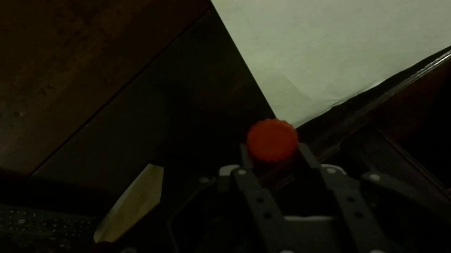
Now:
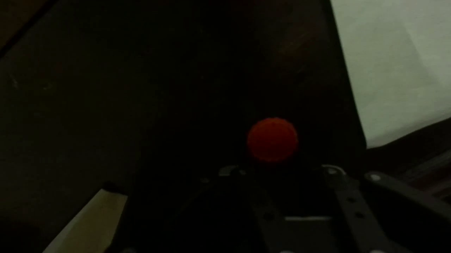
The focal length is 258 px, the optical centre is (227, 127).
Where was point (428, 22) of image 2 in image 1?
[296, 74]
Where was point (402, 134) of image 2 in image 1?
[301, 123]
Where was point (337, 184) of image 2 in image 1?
on the gripper
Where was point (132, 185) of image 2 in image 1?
[164, 160]
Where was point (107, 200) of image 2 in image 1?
[152, 170]
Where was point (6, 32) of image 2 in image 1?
[110, 94]
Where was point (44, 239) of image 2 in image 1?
[115, 195]
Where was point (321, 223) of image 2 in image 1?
on the gripper
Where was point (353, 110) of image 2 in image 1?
[272, 114]
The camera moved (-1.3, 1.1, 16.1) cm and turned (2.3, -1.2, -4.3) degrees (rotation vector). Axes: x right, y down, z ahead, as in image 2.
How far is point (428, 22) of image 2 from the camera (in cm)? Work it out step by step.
Match in image 1: (296, 74)
Lens distortion: small
Without the rotation = (296, 74) rotated by (-2.3, 1.2, 4.3) degrees = (305, 90)
Parallax in x = 305 - 428 = -123 px
Pixels from centre = 305 - 227 = 78 px
Depth = (focal length × move right - pixels from centre × move ahead) / parallax = (258 × (-1.3) - 78 × 16.1) / (-123) = (-335.4 - 1255.8) / (-123) = -1591.2 / (-123) = 12.9 cm
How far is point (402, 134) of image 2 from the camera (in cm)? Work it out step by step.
Match in image 1: (301, 123)
Lens distortion: small
Without the rotation = (301, 123) rotated by (-2.3, 1.2, 4.3) degrees = (307, 139)
Parallax in x = 307 - 402 = -95 px
Pixels from centre = 307 - 227 = 80 px
Depth = (focal length × move right - pixels from centre × move ahead) / parallax = (258 × (-1.3) - 80 × 16.1) / (-95) = (-335.4 - 1288) / (-95) = -1623.4 / (-95) = 17.1 cm
